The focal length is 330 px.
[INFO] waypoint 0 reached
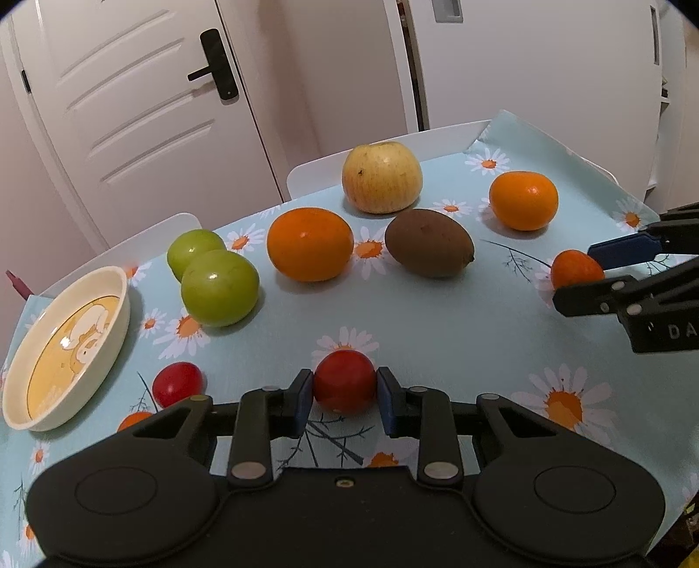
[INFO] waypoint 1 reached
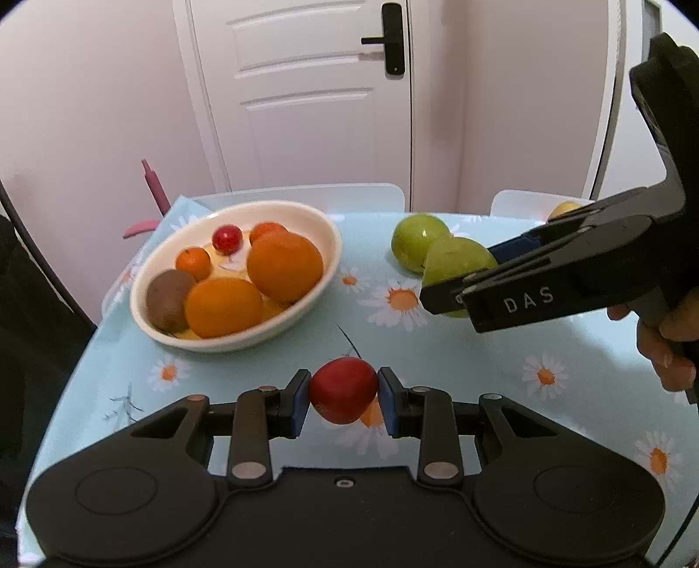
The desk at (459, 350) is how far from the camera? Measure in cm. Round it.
~23 centimetres

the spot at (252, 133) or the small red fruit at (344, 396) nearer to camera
the small red fruit at (344, 396)

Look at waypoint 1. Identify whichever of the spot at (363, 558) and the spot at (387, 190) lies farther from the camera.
the spot at (387, 190)

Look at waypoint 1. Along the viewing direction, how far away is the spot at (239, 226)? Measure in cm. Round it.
~35 centimetres

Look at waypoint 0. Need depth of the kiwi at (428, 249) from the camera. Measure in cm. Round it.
~20 centimetres

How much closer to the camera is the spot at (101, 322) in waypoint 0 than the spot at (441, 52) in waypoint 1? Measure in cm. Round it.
57 centimetres

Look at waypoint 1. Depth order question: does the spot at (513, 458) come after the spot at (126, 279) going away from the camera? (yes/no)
no

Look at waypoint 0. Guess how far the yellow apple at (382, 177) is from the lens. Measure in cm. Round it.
~25 centimetres

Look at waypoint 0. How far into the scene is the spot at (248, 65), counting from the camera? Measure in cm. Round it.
~85 centimetres

